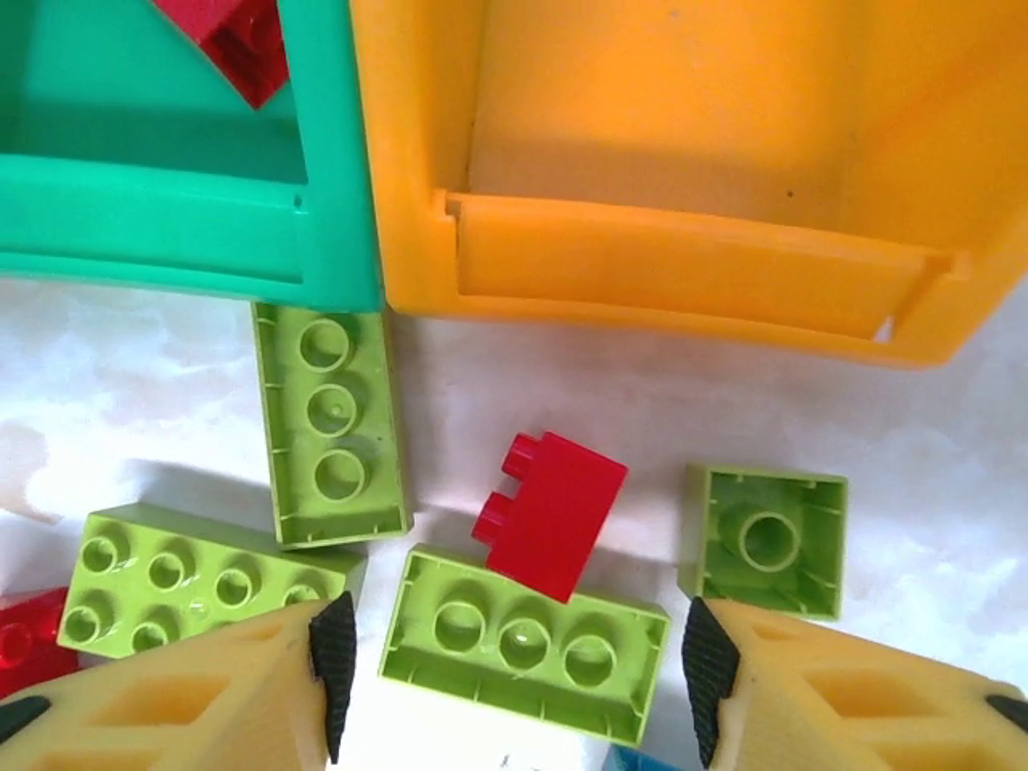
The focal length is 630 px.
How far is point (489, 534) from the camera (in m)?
0.134
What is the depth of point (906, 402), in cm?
16.2
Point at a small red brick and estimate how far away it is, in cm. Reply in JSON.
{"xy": [550, 511], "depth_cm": 13.2}
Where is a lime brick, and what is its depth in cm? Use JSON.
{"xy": [522, 644], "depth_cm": 15.4}
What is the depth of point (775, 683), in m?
0.065
